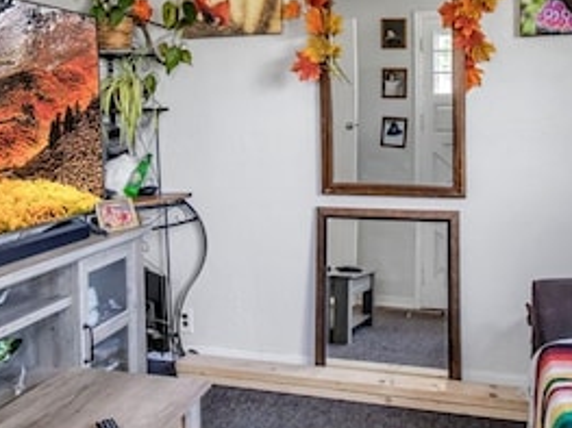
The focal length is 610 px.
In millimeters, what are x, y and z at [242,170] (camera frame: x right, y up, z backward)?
(-206, 222, -2933)

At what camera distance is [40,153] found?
2.15 metres

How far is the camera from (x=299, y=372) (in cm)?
283

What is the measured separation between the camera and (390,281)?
2.79m

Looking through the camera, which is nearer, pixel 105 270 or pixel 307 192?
pixel 105 270

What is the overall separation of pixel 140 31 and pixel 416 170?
59.2 inches

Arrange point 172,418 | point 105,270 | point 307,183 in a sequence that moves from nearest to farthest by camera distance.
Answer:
point 172,418 → point 105,270 → point 307,183

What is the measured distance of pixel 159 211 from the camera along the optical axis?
3085 mm

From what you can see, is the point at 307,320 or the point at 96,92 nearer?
the point at 96,92

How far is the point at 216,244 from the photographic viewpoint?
3023 mm

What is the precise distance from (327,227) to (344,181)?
223 mm

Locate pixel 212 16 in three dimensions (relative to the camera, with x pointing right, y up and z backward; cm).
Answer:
(-35, 94, -278)

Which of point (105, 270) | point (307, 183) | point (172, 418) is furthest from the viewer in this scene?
point (307, 183)

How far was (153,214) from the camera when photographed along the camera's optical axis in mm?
3109

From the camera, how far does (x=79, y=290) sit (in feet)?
7.06

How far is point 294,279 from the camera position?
115 inches

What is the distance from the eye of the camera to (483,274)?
105 inches

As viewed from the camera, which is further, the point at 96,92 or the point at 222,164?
the point at 222,164

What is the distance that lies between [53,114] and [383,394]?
1.70 meters

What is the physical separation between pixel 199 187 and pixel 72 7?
1.04 meters

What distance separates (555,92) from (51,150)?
200 centimetres

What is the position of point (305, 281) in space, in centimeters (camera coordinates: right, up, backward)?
(9, -30, -291)

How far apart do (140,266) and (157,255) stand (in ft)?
2.03
